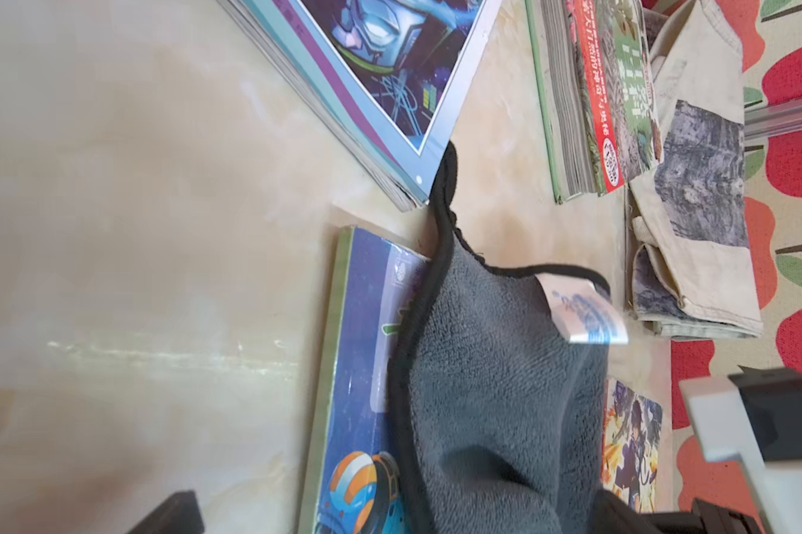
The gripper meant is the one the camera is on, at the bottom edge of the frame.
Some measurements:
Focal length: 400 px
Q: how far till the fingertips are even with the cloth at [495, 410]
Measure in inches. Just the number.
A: 2.8
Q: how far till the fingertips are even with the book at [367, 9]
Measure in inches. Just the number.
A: 5.3
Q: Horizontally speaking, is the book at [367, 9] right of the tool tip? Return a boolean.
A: False
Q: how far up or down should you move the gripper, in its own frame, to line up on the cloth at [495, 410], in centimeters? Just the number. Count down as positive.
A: 3.8
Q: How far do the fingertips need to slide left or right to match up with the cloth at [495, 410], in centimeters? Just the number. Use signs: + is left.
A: -4.4
